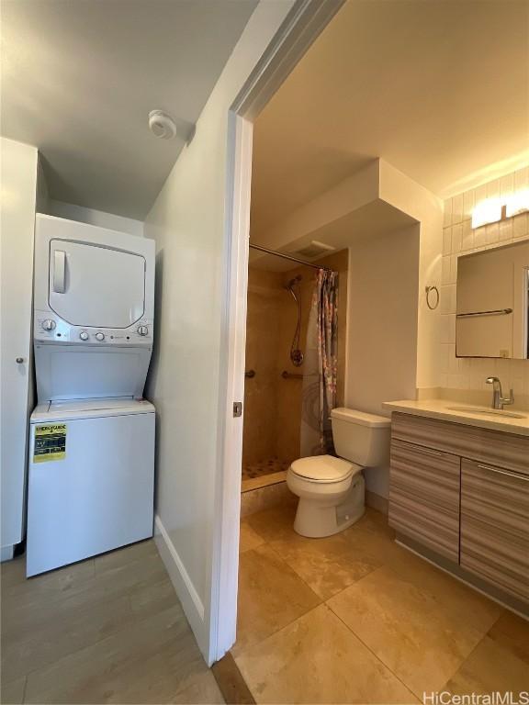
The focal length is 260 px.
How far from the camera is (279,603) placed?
1.22 metres

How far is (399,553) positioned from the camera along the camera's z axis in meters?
1.57

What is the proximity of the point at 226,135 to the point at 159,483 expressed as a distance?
6.10 ft

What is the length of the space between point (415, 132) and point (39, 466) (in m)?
2.62

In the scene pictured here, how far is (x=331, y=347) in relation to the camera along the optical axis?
233 cm

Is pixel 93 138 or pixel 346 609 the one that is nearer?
pixel 346 609

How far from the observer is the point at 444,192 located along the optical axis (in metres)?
1.90

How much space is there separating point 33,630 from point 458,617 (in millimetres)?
1831

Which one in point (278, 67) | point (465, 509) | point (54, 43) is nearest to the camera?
point (278, 67)

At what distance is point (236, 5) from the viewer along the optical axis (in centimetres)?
86

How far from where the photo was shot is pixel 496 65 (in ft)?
3.54

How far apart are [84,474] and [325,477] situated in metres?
1.39

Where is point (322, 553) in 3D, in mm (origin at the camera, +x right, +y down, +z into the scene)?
(342, 1182, 1549)

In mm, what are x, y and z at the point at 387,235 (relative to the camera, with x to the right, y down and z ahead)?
(946, -904, 2039)

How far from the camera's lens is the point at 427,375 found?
1891 millimetres

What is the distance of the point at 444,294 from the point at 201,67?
196 centimetres

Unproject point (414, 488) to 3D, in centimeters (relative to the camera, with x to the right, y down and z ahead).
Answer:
(86, 78, 151)

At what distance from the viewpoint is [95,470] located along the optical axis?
4.90 feet

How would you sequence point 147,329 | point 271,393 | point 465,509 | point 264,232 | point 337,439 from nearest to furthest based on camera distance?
point 465,509, point 147,329, point 337,439, point 264,232, point 271,393

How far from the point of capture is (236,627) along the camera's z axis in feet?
3.52

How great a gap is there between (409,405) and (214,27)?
194 cm

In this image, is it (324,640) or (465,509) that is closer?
(324,640)

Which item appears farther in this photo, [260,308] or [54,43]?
[260,308]
